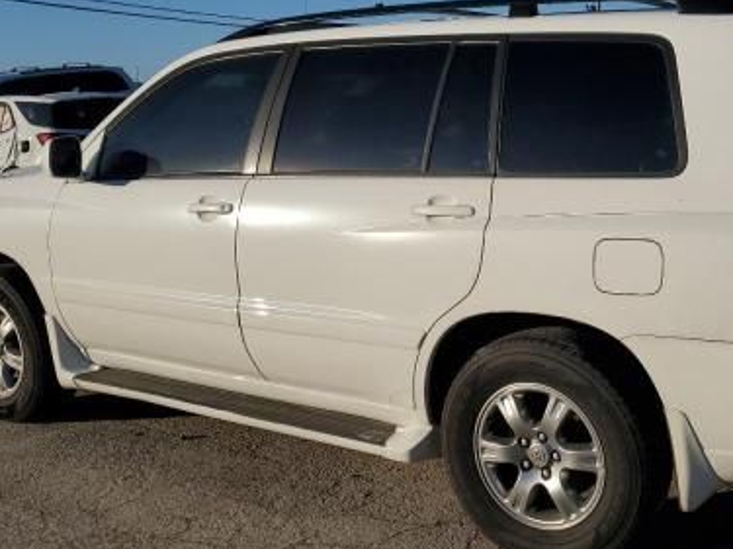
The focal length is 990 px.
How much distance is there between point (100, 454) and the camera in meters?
4.49

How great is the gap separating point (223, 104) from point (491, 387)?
5.76 ft

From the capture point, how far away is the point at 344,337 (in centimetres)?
356

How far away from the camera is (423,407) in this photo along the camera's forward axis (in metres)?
3.45

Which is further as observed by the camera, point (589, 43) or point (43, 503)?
point (43, 503)

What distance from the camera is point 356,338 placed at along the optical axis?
11.6 ft

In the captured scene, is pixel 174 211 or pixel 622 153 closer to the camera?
pixel 622 153

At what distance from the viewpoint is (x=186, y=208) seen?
403cm

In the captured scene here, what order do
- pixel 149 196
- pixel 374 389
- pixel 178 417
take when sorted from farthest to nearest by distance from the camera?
pixel 178 417 → pixel 149 196 → pixel 374 389

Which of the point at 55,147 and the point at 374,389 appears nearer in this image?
the point at 374,389

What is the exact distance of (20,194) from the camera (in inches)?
189

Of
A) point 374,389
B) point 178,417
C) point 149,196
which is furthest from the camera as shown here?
point 178,417

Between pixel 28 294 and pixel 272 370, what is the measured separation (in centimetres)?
161

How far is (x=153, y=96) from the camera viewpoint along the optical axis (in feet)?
14.4

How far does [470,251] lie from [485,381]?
1.39 feet

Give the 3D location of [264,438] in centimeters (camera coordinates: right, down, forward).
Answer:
(-46, 75, 458)

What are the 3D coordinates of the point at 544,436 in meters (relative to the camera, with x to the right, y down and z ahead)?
(0.56, 0.51, 3.09)

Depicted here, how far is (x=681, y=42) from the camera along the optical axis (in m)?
2.95

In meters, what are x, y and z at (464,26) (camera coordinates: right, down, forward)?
(0.35, -0.88, 3.49)

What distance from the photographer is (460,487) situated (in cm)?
330

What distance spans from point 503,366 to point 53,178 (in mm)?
2542

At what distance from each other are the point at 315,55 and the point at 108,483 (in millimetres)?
1915

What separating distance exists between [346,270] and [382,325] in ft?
0.77
